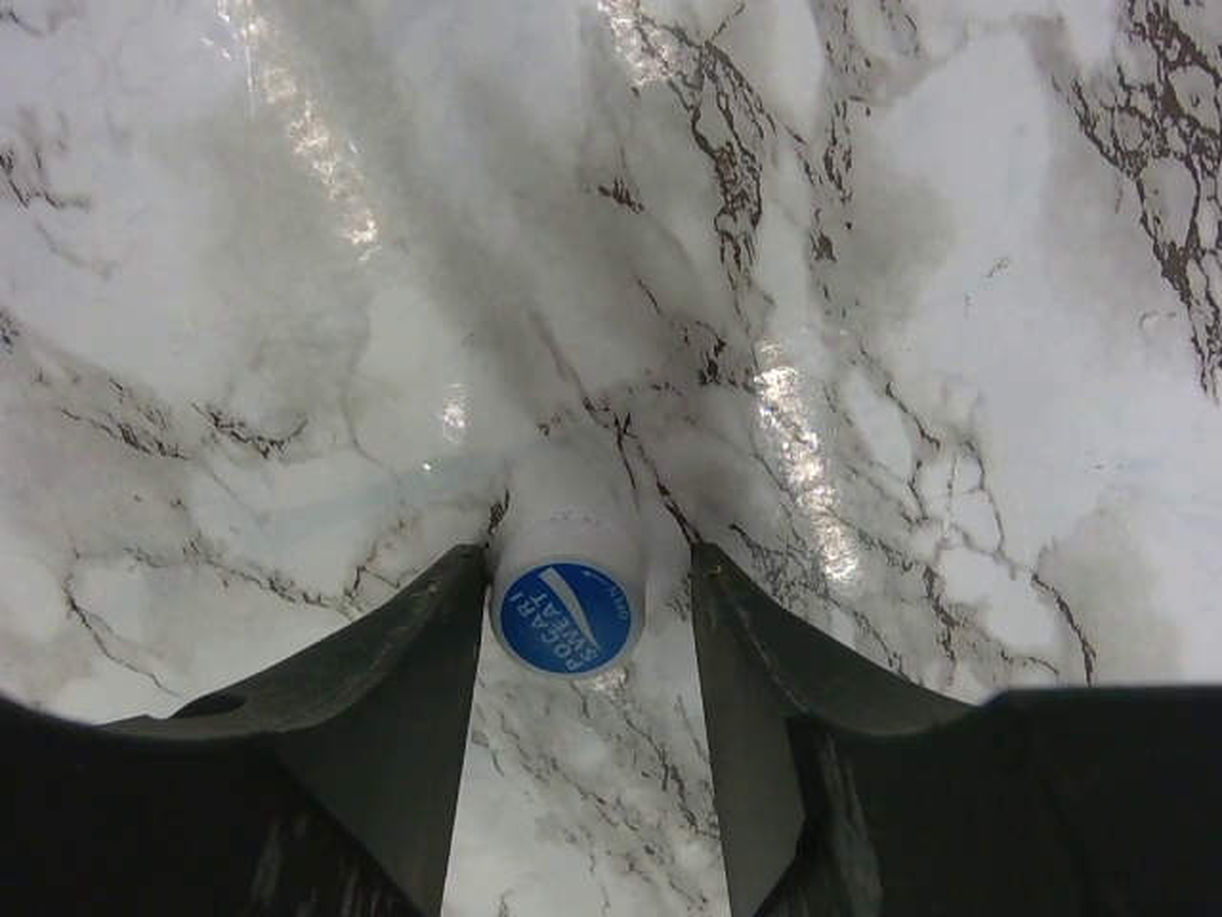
[request] Determine whether the small round whitish cap is wider than 10 mm. True or false?
[reply] True
[request] Estimate depth: the small round whitish cap. No need to be exact.
[reply] 133 mm
